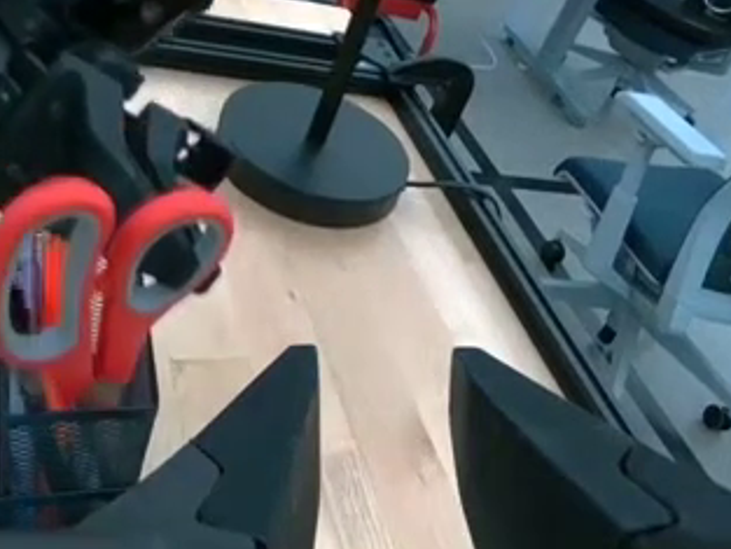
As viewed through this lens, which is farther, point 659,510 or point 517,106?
point 517,106

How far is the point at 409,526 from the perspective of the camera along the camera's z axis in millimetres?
386

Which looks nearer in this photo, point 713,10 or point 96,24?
point 96,24

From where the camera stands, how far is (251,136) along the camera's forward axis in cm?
53.6

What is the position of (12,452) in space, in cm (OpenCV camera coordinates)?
(-12.5, 6.3, 25.9)

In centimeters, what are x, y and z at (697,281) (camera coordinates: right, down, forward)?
(61.6, 1.2, 146.1)

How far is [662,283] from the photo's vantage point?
1500 millimetres

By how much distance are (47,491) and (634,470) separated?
254 millimetres

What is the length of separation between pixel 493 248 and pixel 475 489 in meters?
0.480

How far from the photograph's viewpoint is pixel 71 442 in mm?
256

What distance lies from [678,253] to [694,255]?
0.082 meters

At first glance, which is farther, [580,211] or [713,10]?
[713,10]

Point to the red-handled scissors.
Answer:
(99, 279)

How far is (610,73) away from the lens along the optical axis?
10.444 feet

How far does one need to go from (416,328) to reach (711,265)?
3.874ft

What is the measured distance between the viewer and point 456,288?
0.539 m

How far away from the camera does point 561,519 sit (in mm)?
72

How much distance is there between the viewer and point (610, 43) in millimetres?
3117
